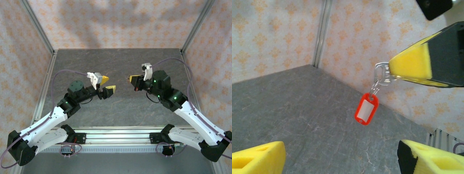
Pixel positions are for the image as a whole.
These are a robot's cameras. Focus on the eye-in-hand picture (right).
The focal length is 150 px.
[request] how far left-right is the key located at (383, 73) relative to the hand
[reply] Right 4.5 cm
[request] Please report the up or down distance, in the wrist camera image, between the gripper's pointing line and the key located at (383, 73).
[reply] Up 1.9 cm
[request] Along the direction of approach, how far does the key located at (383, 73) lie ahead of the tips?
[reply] About 8.5 cm
